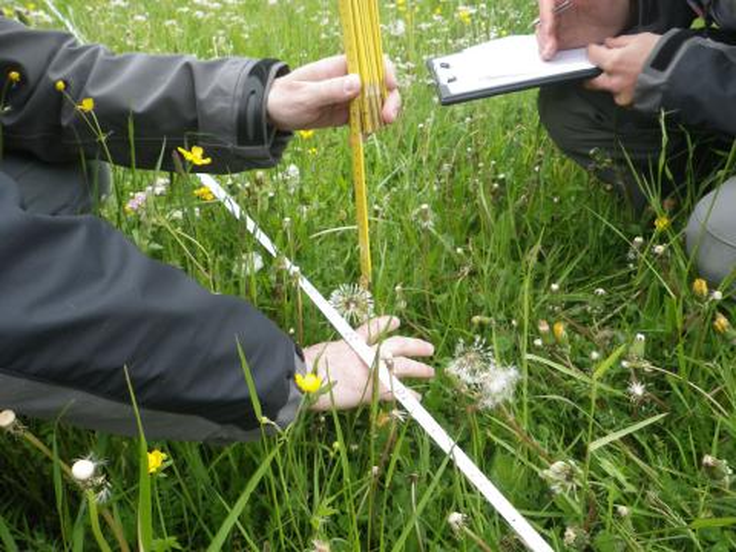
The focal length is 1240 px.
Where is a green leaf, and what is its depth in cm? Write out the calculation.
Pixel: (624, 433)
Edges: (591, 448), (667, 414)
Apparent span = √((667 − 591)² + (448 − 414)²) = 83 px
True span ≈ 8.5 cm
Distance = focal length × true span ÷ apparent span = 1240 × 8.5 ÷ 83 = 127.0 cm
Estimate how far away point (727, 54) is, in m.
1.625
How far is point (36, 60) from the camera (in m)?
1.646
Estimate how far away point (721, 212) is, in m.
1.594
